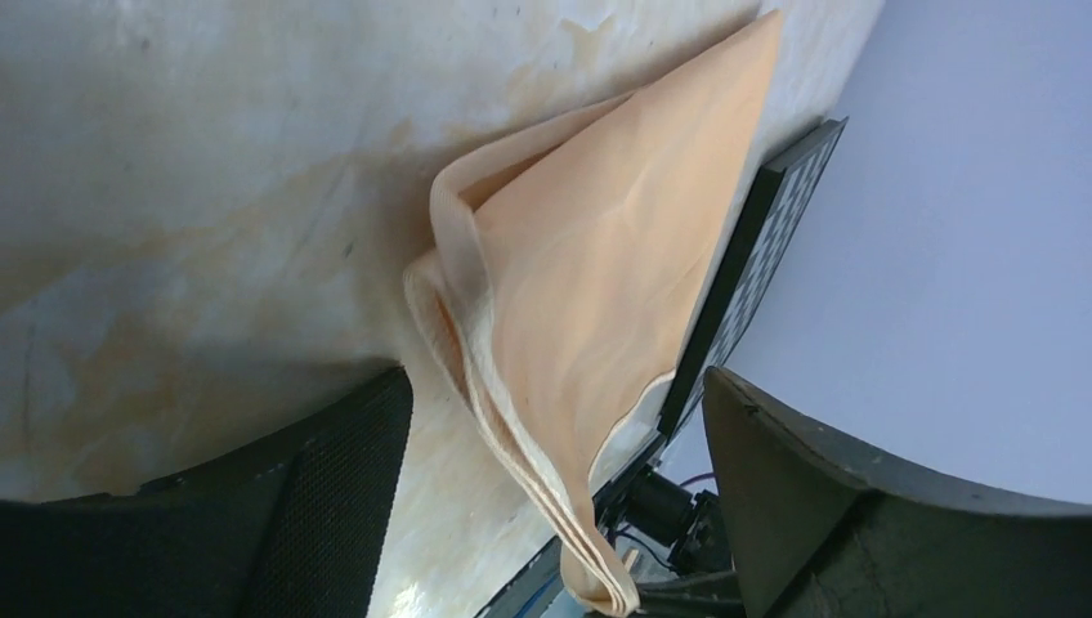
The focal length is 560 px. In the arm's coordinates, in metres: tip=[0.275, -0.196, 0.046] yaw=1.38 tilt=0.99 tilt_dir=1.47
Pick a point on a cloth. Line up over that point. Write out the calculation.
Cloth: pixel (578, 211)
Going straight down, the gripper lands at: (502, 353)
Offset right in the image ≈ 0.044 m
Offset up in the image ≈ 0.021 m
Image right, in the arm's axes = (cos(yaw), sin(yaw)) = (cos(1.38), sin(1.38)) = (0.190, 0.982)
Image up, in the arm's axes = (-sin(yaw), cos(yaw)) = (-0.982, 0.190)
Move = offset right * image right + offset up * image up = 0.044 * (0.190, 0.982) + 0.021 * (-0.982, 0.190) = (-0.012, 0.047) m
Goal = tip + move = (0.275, -0.196) + (-0.012, 0.047) = (0.263, -0.149) m
Length of the move = sqrt((-0.012)^2 + 0.047^2) = 0.049 m
Lined up to begin with (within 0.02 m)? 0.049 >= 0.02, so no
